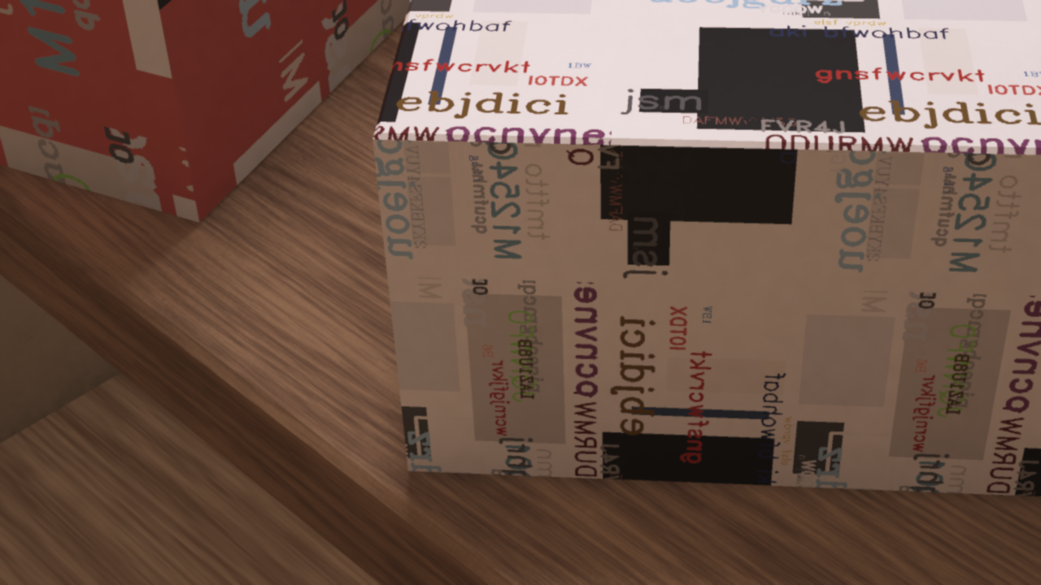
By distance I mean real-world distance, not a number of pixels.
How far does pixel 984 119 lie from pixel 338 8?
0.19 metres

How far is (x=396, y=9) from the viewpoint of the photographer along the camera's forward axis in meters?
0.45

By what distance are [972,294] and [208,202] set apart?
177 millimetres

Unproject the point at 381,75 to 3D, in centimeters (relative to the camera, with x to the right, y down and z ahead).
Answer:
(-3.4, -5.4, 43.7)

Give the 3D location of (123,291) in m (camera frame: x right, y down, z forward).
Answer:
(-0.085, 0.000, 0.376)

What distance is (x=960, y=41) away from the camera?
29.7 centimetres

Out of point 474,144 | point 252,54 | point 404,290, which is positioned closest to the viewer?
point 474,144

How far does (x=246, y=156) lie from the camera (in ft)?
1.32

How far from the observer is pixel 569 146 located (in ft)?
0.92

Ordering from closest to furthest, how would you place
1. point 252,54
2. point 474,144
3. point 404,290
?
point 474,144 < point 404,290 < point 252,54

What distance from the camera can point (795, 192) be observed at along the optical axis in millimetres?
281

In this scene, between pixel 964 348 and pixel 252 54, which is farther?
pixel 252 54

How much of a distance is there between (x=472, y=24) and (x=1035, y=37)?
0.10 meters

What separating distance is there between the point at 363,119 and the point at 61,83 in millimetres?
73

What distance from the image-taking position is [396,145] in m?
0.28

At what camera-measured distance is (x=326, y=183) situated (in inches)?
15.86

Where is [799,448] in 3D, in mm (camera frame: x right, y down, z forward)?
(50, 28, 317)

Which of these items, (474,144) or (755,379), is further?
(755,379)

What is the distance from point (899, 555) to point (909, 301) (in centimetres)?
4.8

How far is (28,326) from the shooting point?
125.6cm

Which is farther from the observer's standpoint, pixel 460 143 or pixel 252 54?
pixel 252 54

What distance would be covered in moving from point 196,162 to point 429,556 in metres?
0.11

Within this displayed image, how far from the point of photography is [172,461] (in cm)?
126.7
